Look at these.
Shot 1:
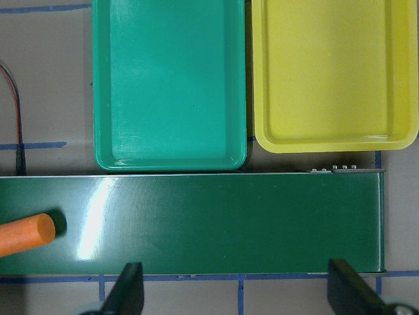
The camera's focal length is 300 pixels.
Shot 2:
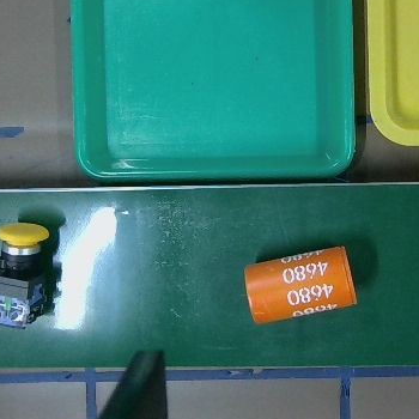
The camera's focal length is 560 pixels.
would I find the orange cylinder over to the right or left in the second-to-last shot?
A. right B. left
B
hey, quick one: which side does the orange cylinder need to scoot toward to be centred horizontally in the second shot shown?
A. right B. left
B
